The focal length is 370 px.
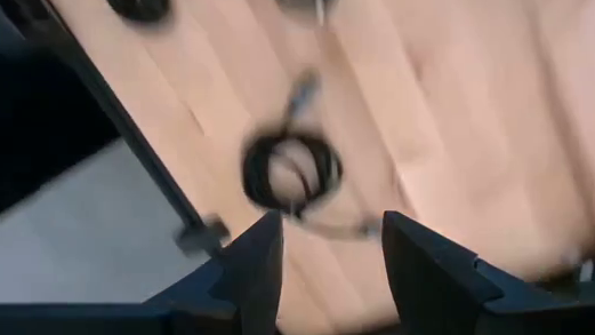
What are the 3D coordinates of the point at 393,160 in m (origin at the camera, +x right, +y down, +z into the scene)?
(0.085, -0.006, 0.326)

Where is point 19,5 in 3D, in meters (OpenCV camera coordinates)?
(-0.216, -0.126, 0.285)

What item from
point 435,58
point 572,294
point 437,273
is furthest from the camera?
point 572,294

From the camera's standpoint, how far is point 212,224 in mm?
381

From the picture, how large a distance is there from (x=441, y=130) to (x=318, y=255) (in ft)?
0.565

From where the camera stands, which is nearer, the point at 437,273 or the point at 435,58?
the point at 437,273

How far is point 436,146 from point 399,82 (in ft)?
0.215

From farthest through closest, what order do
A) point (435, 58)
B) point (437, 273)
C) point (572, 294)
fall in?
point (572, 294), point (435, 58), point (437, 273)

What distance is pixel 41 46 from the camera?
29.3 cm

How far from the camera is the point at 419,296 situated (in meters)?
0.081

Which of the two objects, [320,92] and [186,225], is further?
[186,225]

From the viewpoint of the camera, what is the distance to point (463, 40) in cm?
27.8

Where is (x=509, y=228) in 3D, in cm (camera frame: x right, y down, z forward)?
(19.7, 5.6, 33.8)

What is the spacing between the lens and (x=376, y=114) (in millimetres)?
311

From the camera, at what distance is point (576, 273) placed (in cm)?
33.3

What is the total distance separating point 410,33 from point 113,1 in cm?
23.6

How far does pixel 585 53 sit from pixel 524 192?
0.396 ft

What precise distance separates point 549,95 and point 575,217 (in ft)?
0.393

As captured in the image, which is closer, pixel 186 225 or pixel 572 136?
pixel 572 136

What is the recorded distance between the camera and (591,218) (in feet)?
1.062

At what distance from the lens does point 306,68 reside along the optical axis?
303 millimetres

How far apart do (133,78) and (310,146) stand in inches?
6.63

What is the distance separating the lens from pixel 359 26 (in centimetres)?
28.4
